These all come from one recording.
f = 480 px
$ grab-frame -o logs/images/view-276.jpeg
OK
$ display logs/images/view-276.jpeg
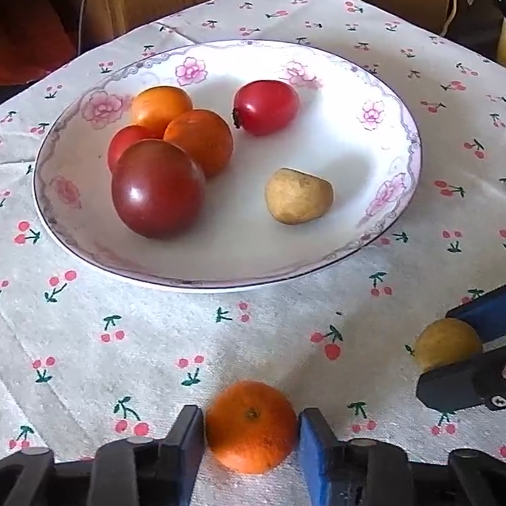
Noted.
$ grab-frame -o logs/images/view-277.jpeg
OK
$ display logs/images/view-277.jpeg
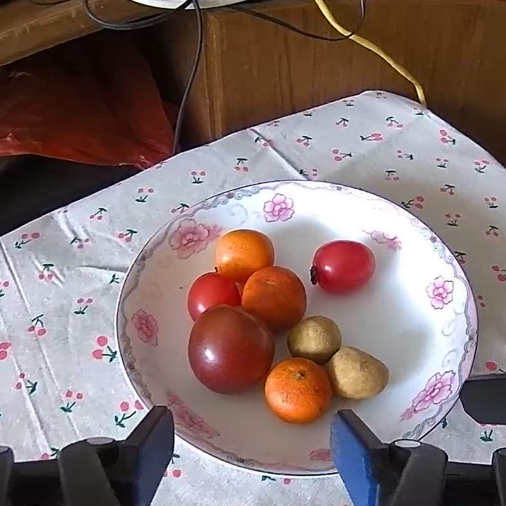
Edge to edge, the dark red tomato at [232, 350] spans 0.040 metres.
